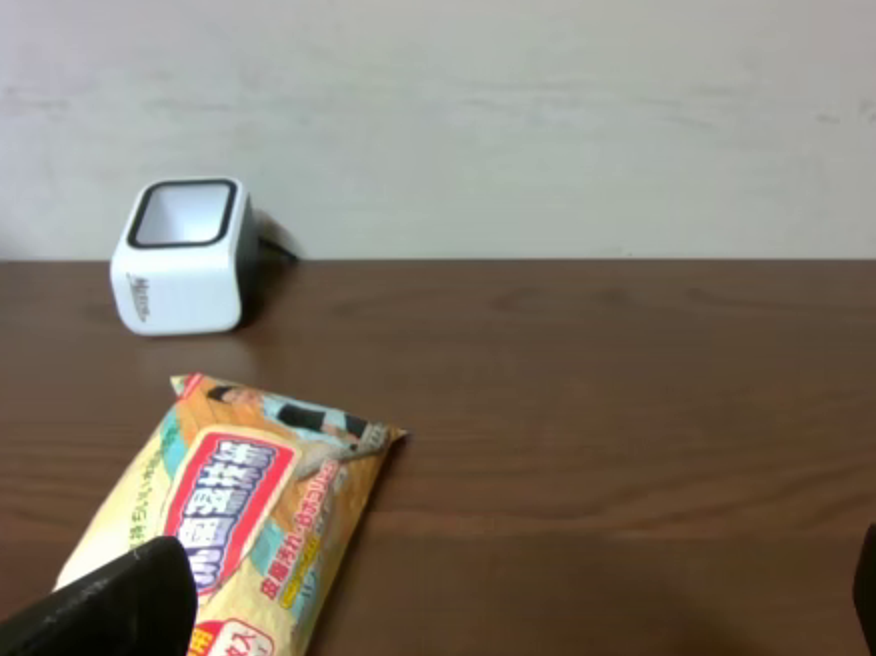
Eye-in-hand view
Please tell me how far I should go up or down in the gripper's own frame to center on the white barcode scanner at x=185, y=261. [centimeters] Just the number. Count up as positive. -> -5.7
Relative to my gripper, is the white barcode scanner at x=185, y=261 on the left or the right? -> left
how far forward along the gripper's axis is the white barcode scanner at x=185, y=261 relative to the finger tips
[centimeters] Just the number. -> 37.3
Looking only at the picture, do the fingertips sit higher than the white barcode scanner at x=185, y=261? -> no
